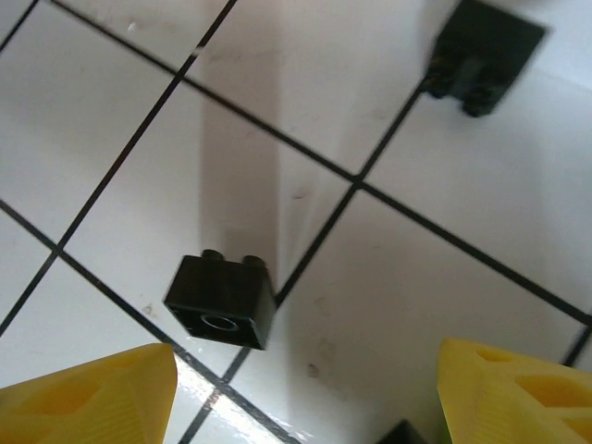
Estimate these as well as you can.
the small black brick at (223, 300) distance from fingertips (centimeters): 3.7
